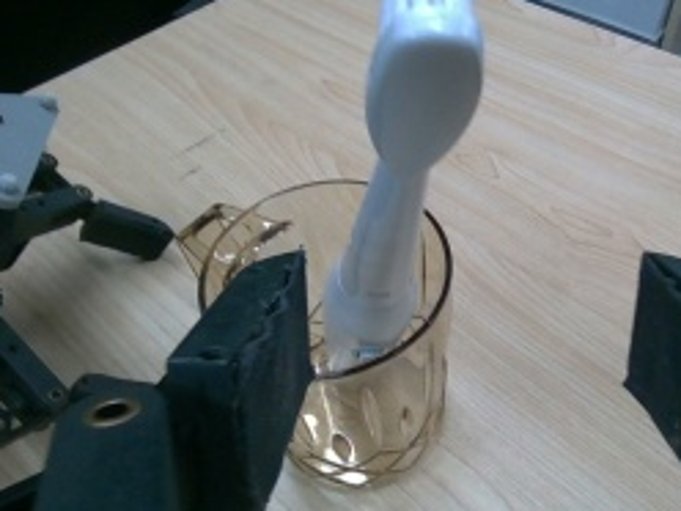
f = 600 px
Tell me the distance from the viewpoint to the surface at (333, 92).
approx. 41.7 cm
I want to know how far the surface at (212, 199) is from the surface at (333, 92).
approx. 12.0 cm
Estimate the camera's range to the surface at (580, 105).
approx. 37.7 cm
From the camera, how far is the surface at (212, 199)?
approx. 36.1 cm
Please report the distance between the lens and the surface at (201, 394).
approx. 7.1 cm
the depth at the surface at (267, 125)?
approx. 40.1 cm
Which has the lower depth value, the surface at (534, 28) or the surface at (9, 20)?
the surface at (534, 28)
How distant is the surface at (9, 20) from the surface at (534, 28)?
approx. 126.8 cm
